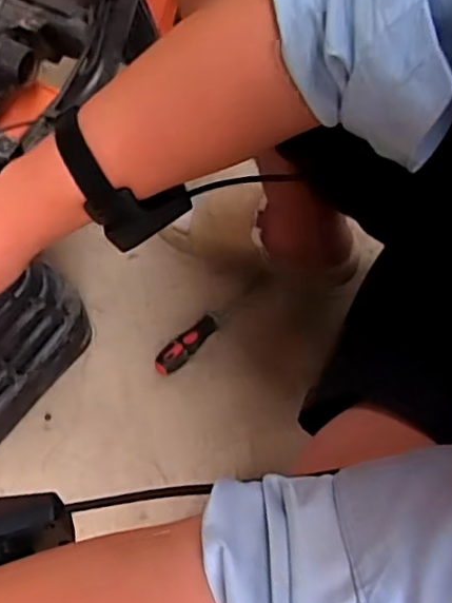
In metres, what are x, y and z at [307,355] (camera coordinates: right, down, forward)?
(0.108, 0.073, 0.835)

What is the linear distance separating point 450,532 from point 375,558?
0.077 ft

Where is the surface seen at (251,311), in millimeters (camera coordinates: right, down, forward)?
(34, 14, 860)

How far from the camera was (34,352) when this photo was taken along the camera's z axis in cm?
67.8

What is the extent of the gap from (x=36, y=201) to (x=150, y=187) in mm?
79

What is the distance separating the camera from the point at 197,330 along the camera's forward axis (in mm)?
819

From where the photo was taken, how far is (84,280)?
2.822 feet

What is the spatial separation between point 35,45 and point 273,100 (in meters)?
0.349

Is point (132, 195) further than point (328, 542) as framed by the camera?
Yes

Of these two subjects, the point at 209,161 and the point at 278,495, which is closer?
the point at 278,495

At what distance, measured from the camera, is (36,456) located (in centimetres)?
74.1

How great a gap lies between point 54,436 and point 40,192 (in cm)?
42.3

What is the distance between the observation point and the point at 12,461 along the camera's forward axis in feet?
2.408

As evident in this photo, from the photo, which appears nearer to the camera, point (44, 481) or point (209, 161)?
point (209, 161)

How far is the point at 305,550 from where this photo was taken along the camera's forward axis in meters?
0.202

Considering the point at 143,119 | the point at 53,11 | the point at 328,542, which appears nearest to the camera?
the point at 328,542

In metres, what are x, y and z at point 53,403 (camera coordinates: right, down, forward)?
(-0.220, 0.130, 0.785)

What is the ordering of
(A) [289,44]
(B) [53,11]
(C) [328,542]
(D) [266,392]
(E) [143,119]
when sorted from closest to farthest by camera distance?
(C) [328,542] → (A) [289,44] → (E) [143,119] → (B) [53,11] → (D) [266,392]

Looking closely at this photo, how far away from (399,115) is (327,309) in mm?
561

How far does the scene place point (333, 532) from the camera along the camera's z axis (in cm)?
20.4

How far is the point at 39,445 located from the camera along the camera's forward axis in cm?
74.9

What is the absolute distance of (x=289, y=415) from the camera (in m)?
0.781

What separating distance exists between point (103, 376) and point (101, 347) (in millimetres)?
42
